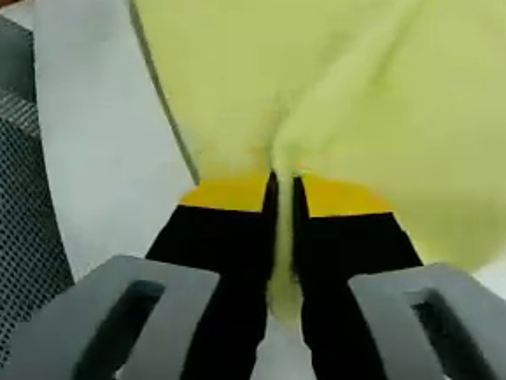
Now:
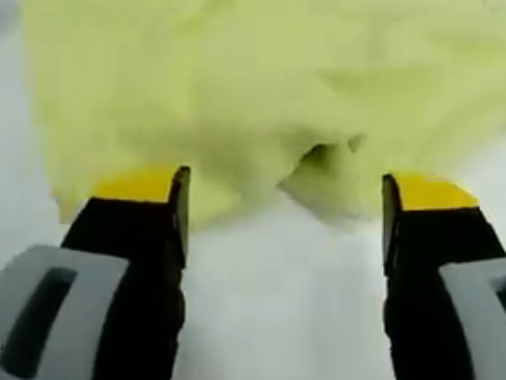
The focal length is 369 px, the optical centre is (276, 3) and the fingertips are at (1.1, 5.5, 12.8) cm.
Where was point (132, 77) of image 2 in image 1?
[292, 73]
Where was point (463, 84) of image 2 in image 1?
out of view
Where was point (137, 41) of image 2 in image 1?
[296, 26]
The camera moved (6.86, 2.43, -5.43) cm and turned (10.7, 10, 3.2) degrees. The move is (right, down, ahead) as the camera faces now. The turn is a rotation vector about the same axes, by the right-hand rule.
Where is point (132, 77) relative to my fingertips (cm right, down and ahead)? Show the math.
Match in image 1: (292, 73)
Lens distortion: too large to triangulate
Depth by eye ≈ 20.1 cm
Right of the camera ≈ -8.5 cm
Down from the camera ≈ 4.4 cm
Offset = (right, down, depth) - fingertips = (-8.5, 4.4, 20.1) - (1.1, 5.5, 12.8) = (-9.6, -1.1, 7.3) cm
Between the fingers? no
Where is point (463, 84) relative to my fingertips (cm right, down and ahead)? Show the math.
Match in image 1: out of view, so can't triangulate
Depth by eye ≈ 18.4 cm
Right of the camera ≈ 10.4 cm
Down from the camera ≈ 4.6 cm
Offset = (right, down, depth) - fingertips = (10.4, 4.6, 18.4) - (1.1, 5.5, 12.8) = (9.3, -0.9, 5.6) cm
Between the fingers? no
